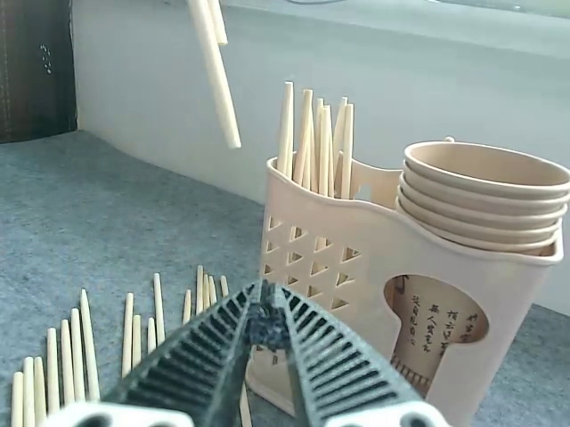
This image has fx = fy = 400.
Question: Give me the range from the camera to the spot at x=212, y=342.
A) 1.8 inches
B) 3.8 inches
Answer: B) 3.8 inches

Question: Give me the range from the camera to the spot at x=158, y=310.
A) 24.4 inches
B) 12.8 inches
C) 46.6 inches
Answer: B) 12.8 inches

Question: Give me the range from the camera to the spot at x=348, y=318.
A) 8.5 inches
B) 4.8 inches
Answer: A) 8.5 inches

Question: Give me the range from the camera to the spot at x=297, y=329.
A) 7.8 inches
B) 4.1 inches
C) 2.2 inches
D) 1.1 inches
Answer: B) 4.1 inches

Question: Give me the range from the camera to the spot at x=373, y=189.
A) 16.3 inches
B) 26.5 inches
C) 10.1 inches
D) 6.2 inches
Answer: C) 10.1 inches

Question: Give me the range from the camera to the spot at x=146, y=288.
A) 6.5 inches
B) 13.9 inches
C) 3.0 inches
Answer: B) 13.9 inches

